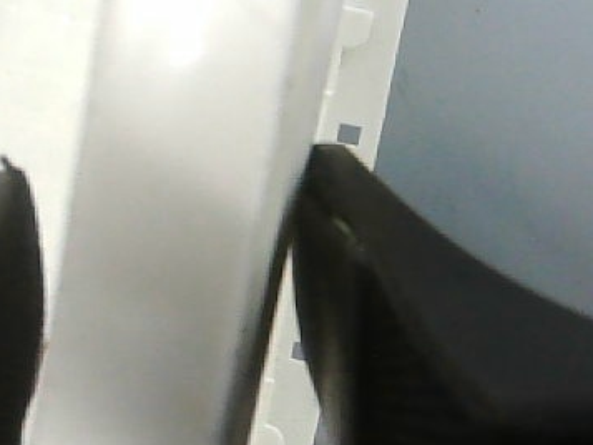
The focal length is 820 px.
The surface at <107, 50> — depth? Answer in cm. Around 8.9 cm.
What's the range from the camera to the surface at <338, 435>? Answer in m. Approximately 0.101 m.
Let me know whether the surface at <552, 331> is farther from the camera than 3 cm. Yes
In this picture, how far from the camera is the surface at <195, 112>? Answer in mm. Maybe 90 mm.
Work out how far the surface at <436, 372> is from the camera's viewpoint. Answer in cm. That's 6.5 cm.
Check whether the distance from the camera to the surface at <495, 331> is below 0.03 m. No
